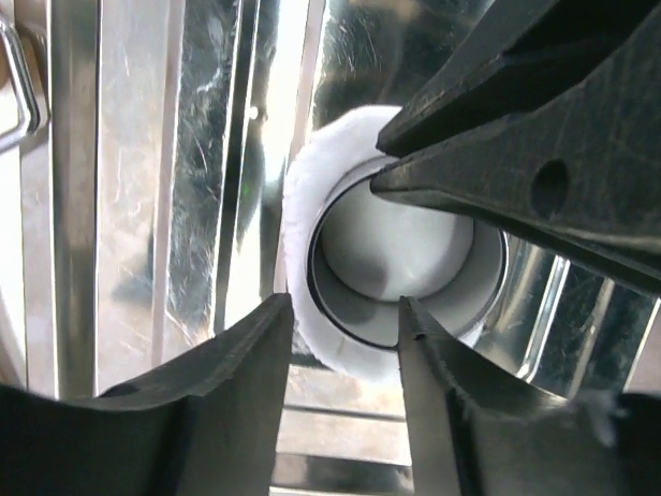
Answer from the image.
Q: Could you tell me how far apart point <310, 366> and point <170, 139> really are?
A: 3.9 in or so.
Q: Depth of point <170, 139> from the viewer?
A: Looks like 6.4 in.
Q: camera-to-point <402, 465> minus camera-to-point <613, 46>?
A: By about 5.4 in.
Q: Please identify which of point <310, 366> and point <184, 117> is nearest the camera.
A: The nearer one is point <184, 117>.
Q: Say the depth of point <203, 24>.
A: 6.0 in or so.
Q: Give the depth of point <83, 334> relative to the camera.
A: 7.2 in from the camera.
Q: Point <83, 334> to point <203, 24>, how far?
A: That's roughly 4.8 in.
